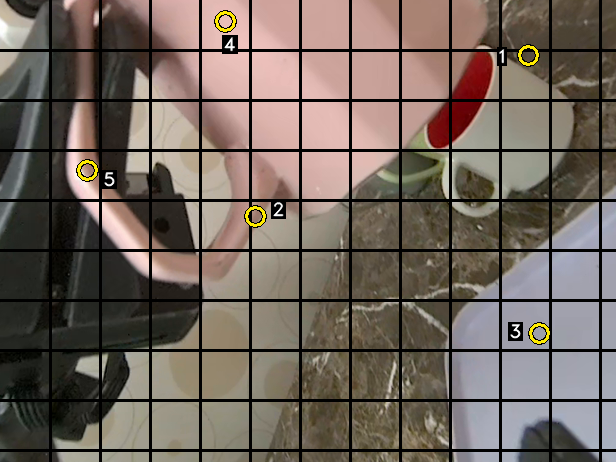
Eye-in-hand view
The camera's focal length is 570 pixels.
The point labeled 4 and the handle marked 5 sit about 4.4 centimetres from each other.
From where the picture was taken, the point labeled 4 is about 12.2 centimetres away.
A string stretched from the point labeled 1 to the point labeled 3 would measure 25.1 centimetres.
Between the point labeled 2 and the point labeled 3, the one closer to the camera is the point labeled 2.
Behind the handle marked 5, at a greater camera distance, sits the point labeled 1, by 39.0 centimetres.
